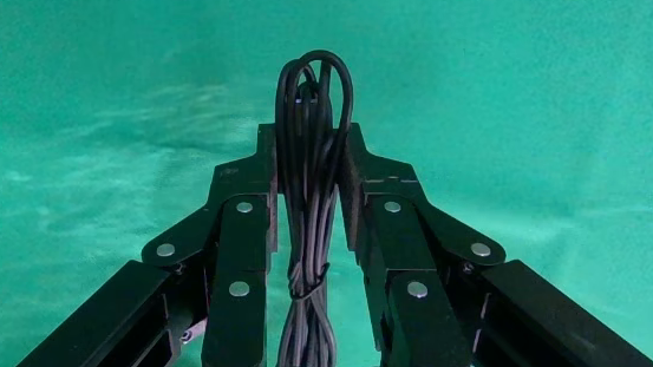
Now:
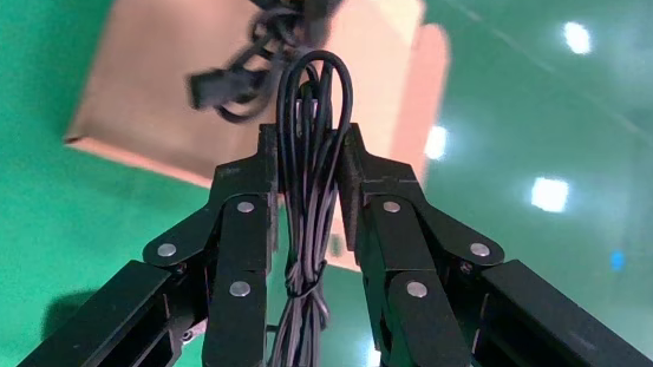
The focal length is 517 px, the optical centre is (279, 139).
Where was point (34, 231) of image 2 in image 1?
[509, 10]
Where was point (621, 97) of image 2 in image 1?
out of view
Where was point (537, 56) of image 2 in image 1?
out of view
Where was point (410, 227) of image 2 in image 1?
on the gripper
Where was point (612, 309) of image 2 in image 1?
out of view
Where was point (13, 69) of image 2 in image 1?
out of view
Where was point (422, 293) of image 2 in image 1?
on the gripper
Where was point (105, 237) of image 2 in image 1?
[610, 19]
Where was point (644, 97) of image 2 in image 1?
out of view
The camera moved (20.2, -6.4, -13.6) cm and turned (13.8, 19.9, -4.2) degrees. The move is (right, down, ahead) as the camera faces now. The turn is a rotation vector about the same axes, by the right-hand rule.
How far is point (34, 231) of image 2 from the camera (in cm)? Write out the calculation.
Match in image 1: (509, 10)
Lens distortion: small
With the camera's turn undone = (509, 10) rotated by (-13.8, -19.9, 4.2) degrees = (316, 152)
Parallax in x = 316 - 34 = 282 px
Pixels from centre = 316 - 279 = 37 px
Depth = (focal length * move right - pixels from centre * move ahead) / parallax = (517 * 20.2 - 37 * (-13.6)) / 282 = (10443.4 - (-503.2)) / 282 = 10946.6 / 282 = 38.8 cm
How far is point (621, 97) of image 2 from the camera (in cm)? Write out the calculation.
Match in image 1: out of view, so can't triangulate
Depth ~ 91.0 cm
